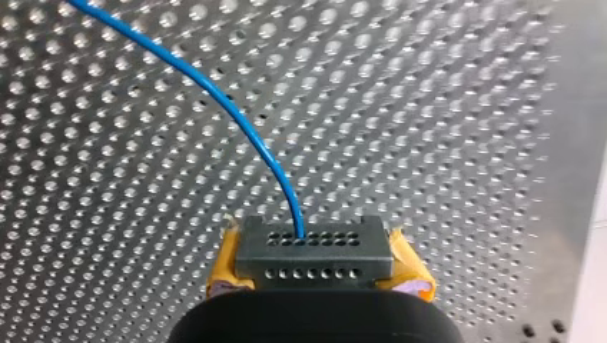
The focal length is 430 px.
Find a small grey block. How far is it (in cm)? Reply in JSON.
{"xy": [315, 250], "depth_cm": 11.0}
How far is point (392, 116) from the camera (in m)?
0.315
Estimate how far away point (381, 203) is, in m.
0.361
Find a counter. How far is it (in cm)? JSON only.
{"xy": [444, 143], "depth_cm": 33.0}
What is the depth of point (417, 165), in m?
0.338
